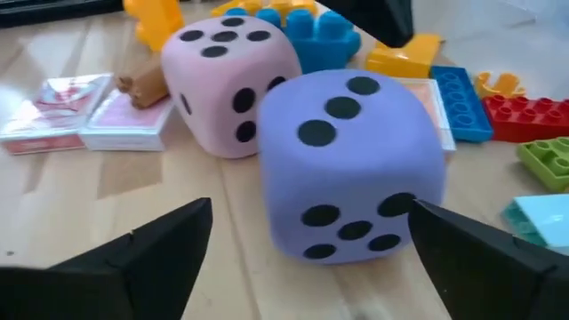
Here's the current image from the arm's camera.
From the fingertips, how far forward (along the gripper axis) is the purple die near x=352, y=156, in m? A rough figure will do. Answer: 0.01 meters
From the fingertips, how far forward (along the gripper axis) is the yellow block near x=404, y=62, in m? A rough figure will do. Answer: 0.18 meters
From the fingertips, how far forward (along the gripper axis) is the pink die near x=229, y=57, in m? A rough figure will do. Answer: 0.09 meters
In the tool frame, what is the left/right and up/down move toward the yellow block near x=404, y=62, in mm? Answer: right 96 millimeters, up 47 millimeters
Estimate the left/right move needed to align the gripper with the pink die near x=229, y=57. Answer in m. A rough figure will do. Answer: left 0.04 meters
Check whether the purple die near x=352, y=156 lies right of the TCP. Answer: yes
